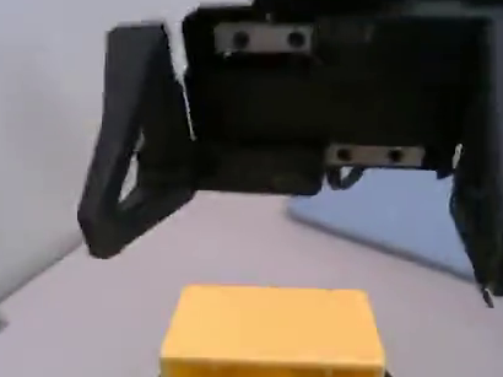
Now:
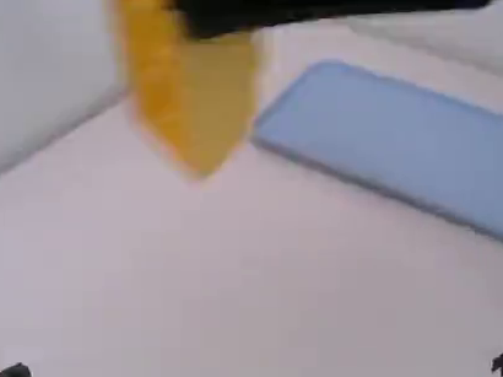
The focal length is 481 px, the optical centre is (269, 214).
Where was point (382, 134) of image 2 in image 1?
[403, 204]
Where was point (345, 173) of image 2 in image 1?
[371, 241]
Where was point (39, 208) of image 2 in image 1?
[103, 276]
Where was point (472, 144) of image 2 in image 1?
hidden
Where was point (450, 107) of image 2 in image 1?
hidden
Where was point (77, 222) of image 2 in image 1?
[136, 289]
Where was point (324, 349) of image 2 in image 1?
out of view
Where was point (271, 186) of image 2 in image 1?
[305, 253]
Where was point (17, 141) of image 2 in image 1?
hidden
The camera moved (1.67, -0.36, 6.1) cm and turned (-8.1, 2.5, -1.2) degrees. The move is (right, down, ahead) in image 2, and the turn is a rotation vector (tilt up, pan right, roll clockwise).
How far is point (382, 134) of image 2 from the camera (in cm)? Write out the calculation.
In image 1: (403, 204)
Lens distortion: small
With the camera's turn undone = (403, 204) rotated by (8.1, -2.5, 1.2) degrees = (383, 138)
Shift in y = 138 - 134 = 4 px, too small to triangulate
Estimated depth ≈ 64.2 cm
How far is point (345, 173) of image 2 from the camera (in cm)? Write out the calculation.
In image 1: (371, 241)
Lens distortion: small
With the camera's turn undone = (371, 241) rotated by (8.1, -2.5, 1.2) degrees = (350, 175)
Shift in x = 350 - 345 = 5 px, too small to triangulate
Estimated depth ≈ 56.2 cm
